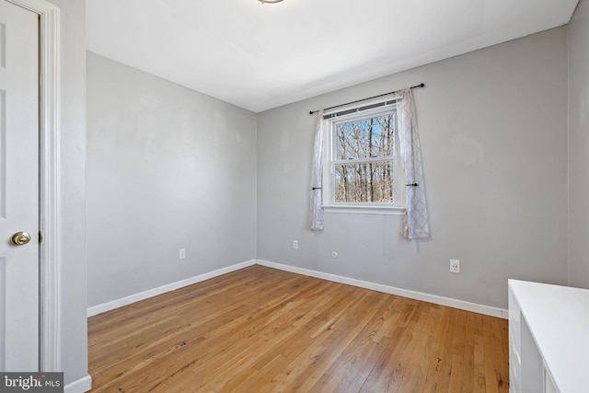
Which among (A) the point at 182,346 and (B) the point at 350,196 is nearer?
(A) the point at 182,346

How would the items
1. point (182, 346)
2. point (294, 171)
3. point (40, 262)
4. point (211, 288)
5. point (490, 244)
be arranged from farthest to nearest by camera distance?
point (294, 171) > point (211, 288) > point (490, 244) > point (182, 346) > point (40, 262)

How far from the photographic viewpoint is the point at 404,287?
2764 mm

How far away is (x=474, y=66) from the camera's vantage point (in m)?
2.38

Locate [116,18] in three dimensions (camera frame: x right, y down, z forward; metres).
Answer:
(-1.37, -1.37, 1.95)

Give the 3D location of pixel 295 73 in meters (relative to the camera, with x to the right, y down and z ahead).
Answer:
(0.02, -1.38, 2.84)

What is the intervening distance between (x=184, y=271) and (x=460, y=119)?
3.47 m

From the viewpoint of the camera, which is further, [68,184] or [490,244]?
[490,244]

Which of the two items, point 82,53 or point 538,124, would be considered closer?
point 82,53

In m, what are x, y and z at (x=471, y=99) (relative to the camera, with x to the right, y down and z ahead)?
(1.67, -0.91, 2.39)

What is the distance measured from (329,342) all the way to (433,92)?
8.37 ft

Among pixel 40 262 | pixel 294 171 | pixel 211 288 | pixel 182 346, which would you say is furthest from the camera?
pixel 294 171

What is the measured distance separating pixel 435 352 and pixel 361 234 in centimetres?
145

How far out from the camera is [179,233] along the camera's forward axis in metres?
3.07

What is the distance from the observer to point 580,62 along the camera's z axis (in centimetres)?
177

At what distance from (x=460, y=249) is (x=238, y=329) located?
2.19 meters

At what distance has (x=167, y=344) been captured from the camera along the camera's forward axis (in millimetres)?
1898

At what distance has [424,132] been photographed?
2637mm

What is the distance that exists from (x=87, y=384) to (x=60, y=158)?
127 cm

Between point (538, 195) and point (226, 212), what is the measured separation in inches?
133

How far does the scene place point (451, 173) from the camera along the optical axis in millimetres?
2490

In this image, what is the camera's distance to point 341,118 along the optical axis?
3.28 meters

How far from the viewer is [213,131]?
3.45m
